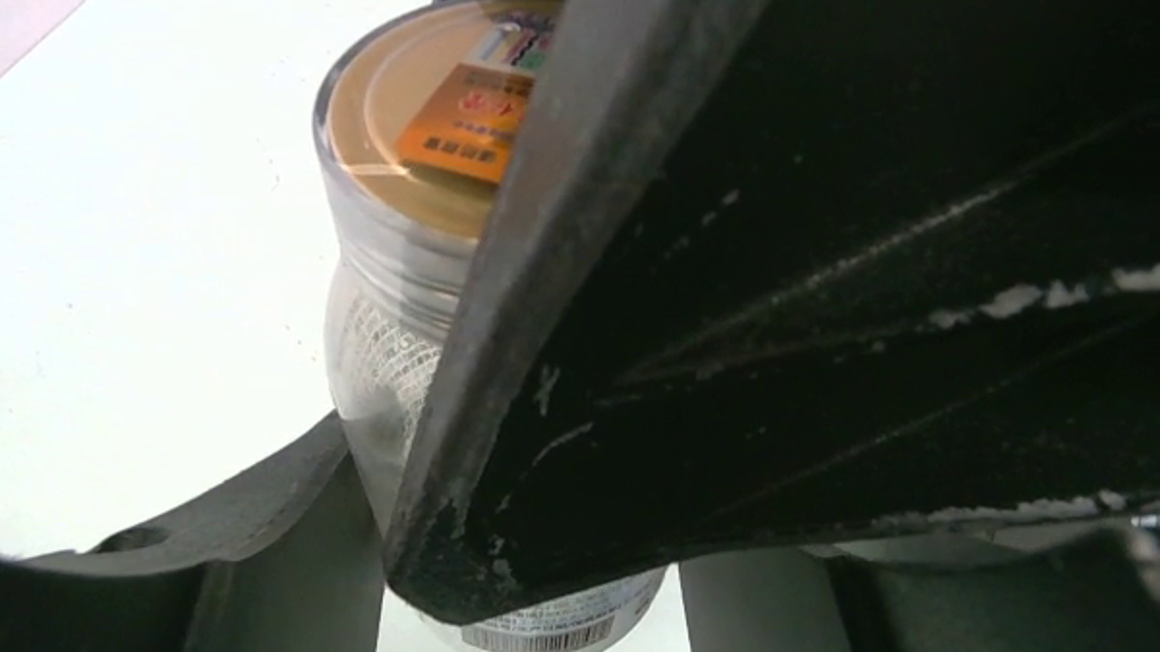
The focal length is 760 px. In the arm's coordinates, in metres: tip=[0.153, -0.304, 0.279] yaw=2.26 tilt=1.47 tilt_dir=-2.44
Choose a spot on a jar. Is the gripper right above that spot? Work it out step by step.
Jar: pixel (418, 111)
Where the gripper would land: (538, 401)
Offset right in the picture ≈ -0.002 m
Offset up in the picture ≈ -0.012 m, after correcting for the viewing angle (in raw pixels, the point is above the landing spot)
Picture right, in the arm's axes = (cos(yaw), sin(yaw)) = (cos(2.26), sin(2.26)) = (-0.636, 0.772)
Picture up, in the arm's axes = (-sin(yaw), cos(yaw)) = (-0.772, -0.636)
Move = offset right * picture right + offset up * picture up = -0.002 * (-0.636, 0.772) + (-0.012) * (-0.772, -0.636) = (0.011, 0.006) m
Target = tip + move = (0.153, -0.304) + (0.011, 0.006) = (0.164, -0.298) m
Length of the move = sqrt(0.011^2 + 0.006^2) = 0.013 m
Lined up (within 0.02 m)? 0.013 < 0.02, so yes
